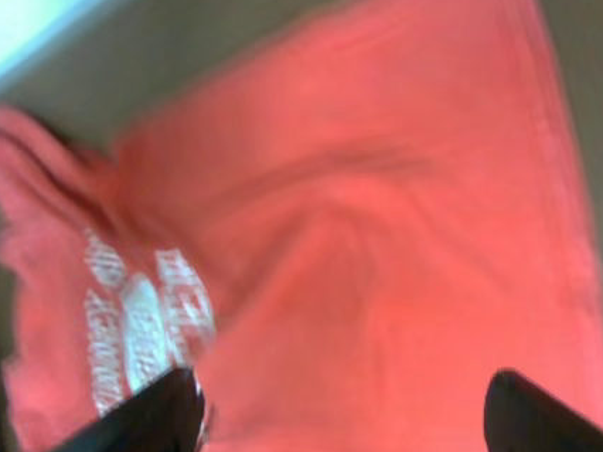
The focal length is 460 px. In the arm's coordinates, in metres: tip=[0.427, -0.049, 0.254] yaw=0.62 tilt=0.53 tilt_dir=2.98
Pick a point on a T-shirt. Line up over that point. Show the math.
T-shirt: at (319, 240)
Going straight down, the gripper lands at: (481, 247)
Error right in the picture ≈ -0.133 m
Error up in the picture ≈ -0.001 m
Picture right, in the arm's axes = (cos(yaw), sin(yaw)) = (cos(0.62), sin(0.62)) = (0.814, 0.581)
Picture up, in the arm's axes = (-sin(yaw), cos(yaw)) = (-0.581, 0.814)
Move = error right × picture right + error up × picture up = -0.133 × (0.814, 0.581) + (-0.001) × (-0.581, 0.814) = (-0.108, -0.078) m
New position = tip + move = (0.427, -0.049) + (-0.108, -0.078) = (0.319, -0.127) m
Length of the move = √((-0.108)² + (-0.078)²) = 0.133 m
Lined up before the move (within 0.02 m)? 0.133 ≥ 0.02, so no
